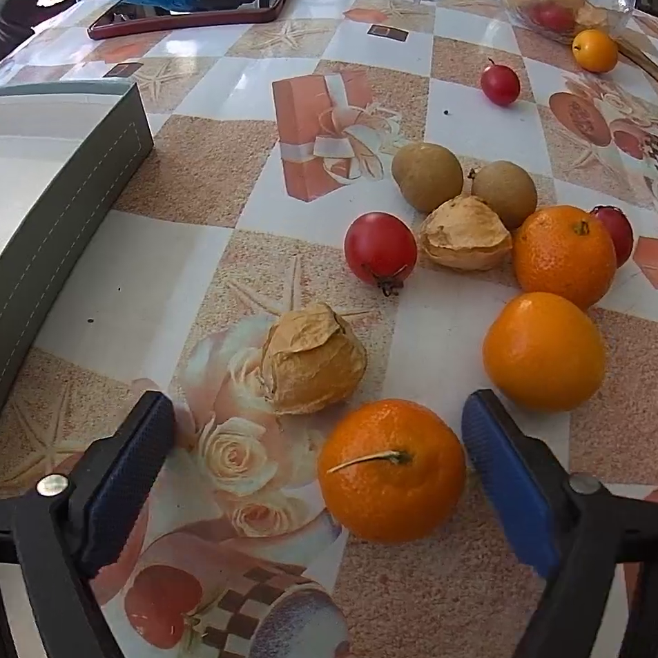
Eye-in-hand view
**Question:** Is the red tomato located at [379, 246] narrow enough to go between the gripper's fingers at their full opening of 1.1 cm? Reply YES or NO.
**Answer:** NO

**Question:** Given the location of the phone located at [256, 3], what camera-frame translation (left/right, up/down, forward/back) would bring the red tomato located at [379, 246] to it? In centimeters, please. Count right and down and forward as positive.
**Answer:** [-6.4, -19.9, 13.8]

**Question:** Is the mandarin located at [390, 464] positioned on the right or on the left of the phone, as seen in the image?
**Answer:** right

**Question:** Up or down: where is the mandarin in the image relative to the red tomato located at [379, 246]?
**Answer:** down

